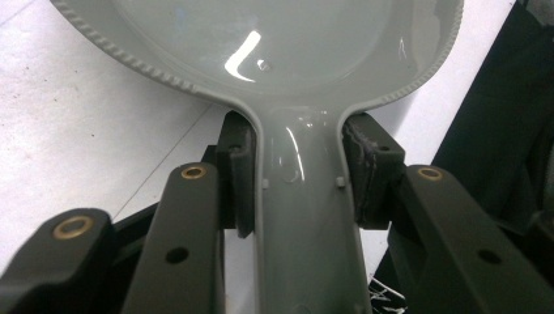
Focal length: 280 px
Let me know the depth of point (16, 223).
Roughly 10.6 cm from the viewpoint.
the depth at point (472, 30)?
The depth is 17.7 cm.
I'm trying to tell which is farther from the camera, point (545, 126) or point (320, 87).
That would be point (545, 126).
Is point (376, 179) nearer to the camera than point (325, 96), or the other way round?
Point (376, 179), by the look of it.
